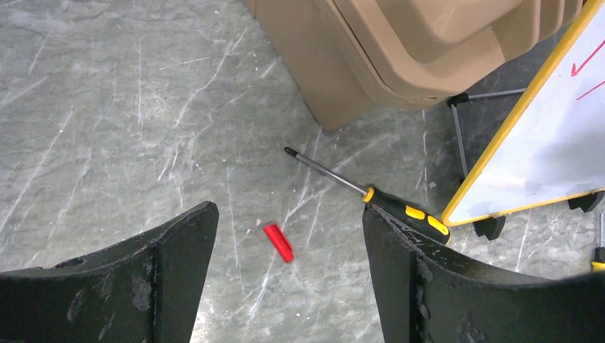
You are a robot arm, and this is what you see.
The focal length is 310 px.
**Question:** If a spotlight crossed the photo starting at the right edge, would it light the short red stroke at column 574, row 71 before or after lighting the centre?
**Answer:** before

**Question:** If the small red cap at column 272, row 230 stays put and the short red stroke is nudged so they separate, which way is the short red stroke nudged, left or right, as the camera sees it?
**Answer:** right

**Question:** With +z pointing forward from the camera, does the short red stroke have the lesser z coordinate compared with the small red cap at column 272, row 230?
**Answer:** yes

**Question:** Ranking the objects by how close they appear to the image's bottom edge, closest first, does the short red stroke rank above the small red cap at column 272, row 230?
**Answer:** no

